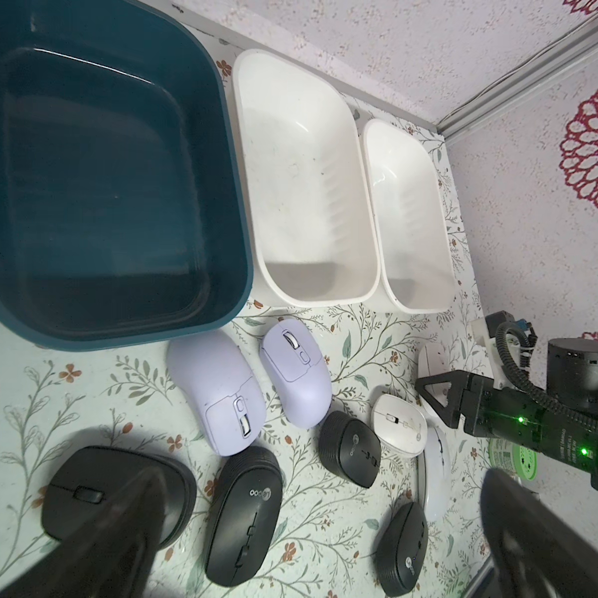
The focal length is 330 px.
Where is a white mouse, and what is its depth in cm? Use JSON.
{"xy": [398, 422], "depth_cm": 42.9}
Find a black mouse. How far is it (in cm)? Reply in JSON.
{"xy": [249, 487], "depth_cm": 28.1}
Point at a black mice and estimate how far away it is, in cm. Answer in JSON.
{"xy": [349, 443], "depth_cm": 35.7}
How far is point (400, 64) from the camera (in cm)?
54.7
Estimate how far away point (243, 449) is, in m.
0.295
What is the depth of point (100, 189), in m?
0.280
